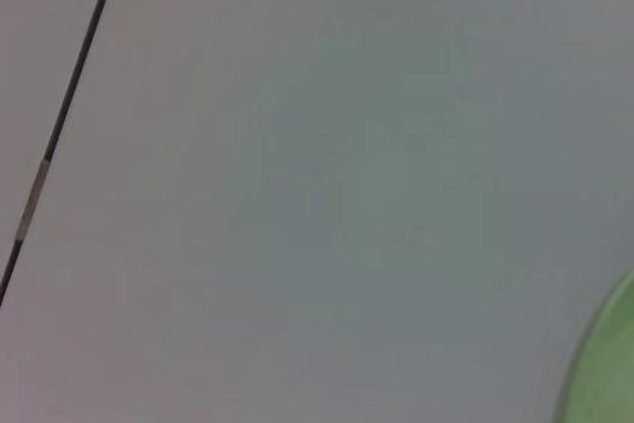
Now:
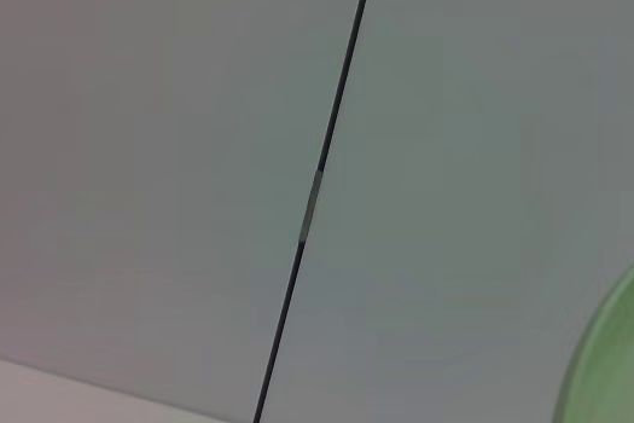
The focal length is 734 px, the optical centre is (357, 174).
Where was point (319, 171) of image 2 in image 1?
[46, 160]
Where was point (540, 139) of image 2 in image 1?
[293, 144]
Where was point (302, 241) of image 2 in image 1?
[19, 239]
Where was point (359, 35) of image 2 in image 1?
[104, 12]
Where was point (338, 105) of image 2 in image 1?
[74, 88]
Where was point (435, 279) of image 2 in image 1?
[173, 285]
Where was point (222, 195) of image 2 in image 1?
out of view
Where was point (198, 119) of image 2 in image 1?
out of view
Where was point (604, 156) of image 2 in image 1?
[352, 166]
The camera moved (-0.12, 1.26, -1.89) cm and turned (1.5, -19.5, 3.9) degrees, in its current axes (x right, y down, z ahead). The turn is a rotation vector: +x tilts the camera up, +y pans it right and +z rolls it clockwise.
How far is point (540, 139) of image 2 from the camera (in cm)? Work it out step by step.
Same point in image 1: (293, 144)
Lens distortion: small
Corrected for the turn = (293, 144) rotated by (-1.5, 19.5, -3.9) degrees = (546, 159)
Shift in y = 159 - 139 = 20 px
Pixels from centre = 159 - 174 = -15 px
Depth = (focal length * move down - pixels from centre * move ahead) / shift = (734 * 1.26 - (-15) * (-1.89)) / 20 = (924.84 - 28.35) / 20 = 896.49 / 20 = 44.8 cm
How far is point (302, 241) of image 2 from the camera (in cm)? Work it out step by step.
Same point in image 1: (19, 239)
Lens distortion: small
Corrected for the turn = (19, 239) rotated by (-1.5, 19.5, -3.9) degrees = (294, 265)
Shift in y = 265 - 241 = 24 px
Pixels from centre = 265 - 174 = 91 px
Depth = (focal length * move down - pixels from centre * move ahead) / shift = (734 * 1.26 - 91 * (-1.89)) / 24 = (924.84 - (-171.99)) / 24 = 1096.83 / 24 = 45.7 cm
